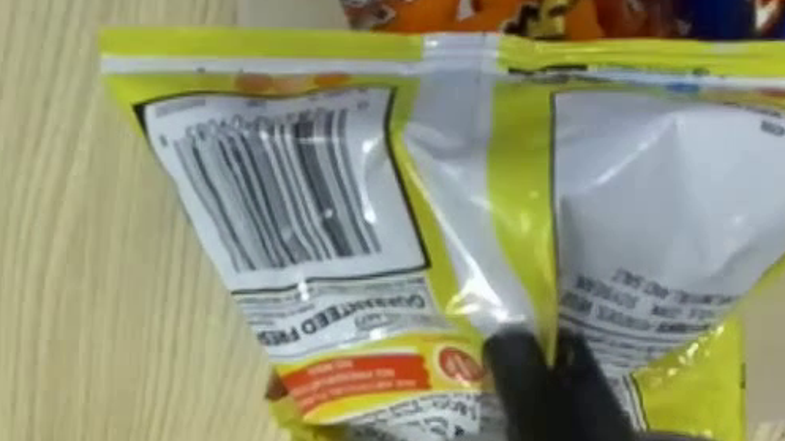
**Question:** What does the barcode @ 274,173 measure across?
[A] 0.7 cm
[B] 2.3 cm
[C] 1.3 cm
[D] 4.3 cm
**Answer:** [B]

